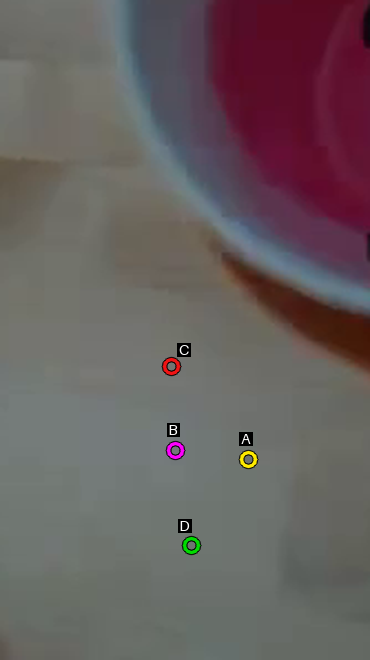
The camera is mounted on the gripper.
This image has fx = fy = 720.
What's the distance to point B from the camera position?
Approx. 26 centimetres
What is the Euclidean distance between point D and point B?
Approx. 3 centimetres
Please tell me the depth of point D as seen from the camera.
Approx. 26 centimetres
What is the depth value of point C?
Approx. 27 centimetres
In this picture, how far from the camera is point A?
Approx. 25 centimetres
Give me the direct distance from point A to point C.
Approx. 4 centimetres
